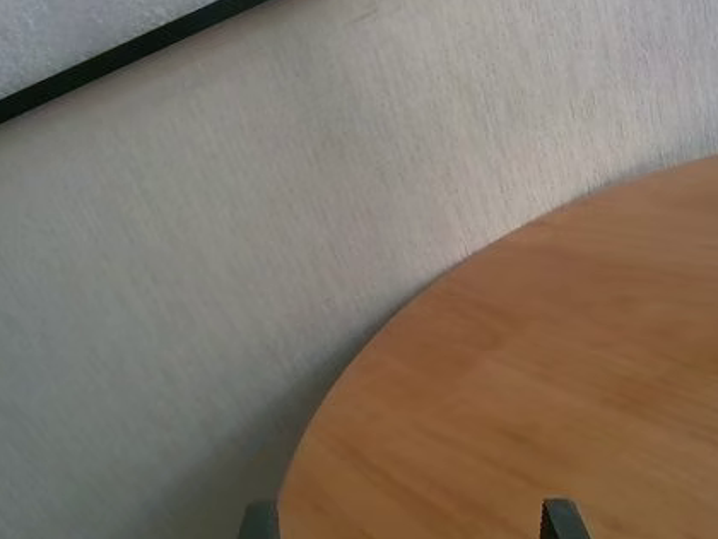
<question>I need to know if the spot at pixel (x=212, y=327) is closer than 30 centimeters to the camera.</question>
<answer>no</answer>
<question>Please tell me the depth of the spot at pixel (x=494, y=392) as seen from the camera. (Unit: centimeters) Round it.</question>
<answer>40</answer>
<question>What's the depth to the spot at pixel (x=180, y=26) (centimeters)? Round it.</question>
<answer>42</answer>
